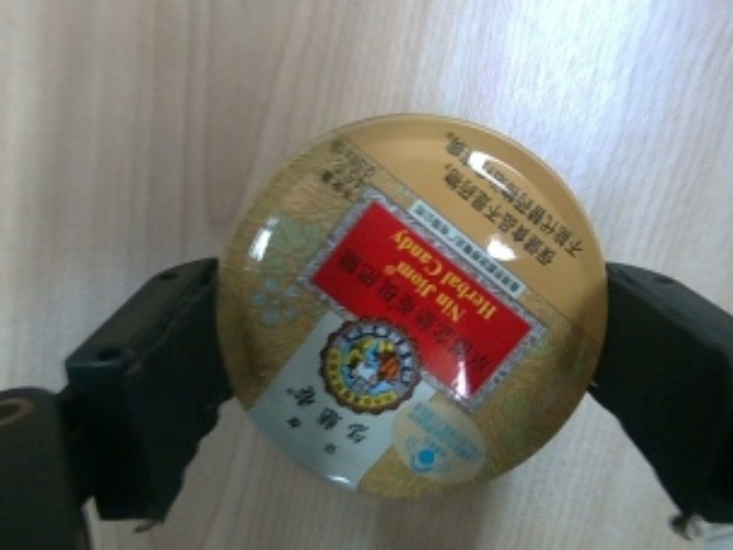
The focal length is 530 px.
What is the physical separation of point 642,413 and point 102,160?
0.115 m

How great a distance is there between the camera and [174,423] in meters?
0.075

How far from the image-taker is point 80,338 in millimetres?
119

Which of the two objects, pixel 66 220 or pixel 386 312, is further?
pixel 66 220

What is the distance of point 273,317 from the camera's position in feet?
0.276

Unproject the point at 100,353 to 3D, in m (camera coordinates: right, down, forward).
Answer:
(-0.034, 0.010, 0.067)

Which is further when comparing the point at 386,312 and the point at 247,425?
the point at 247,425

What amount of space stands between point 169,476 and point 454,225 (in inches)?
2.19

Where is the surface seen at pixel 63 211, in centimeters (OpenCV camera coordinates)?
(-6.7, -1.4, 11.4)

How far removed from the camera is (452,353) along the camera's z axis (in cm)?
8.5

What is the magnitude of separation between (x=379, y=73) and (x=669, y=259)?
0.244 feet

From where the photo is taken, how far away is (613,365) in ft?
0.292

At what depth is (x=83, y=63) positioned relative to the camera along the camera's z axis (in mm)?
109

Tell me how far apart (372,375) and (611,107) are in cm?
7.5

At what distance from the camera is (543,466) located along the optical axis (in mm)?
123

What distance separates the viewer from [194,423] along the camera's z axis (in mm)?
81
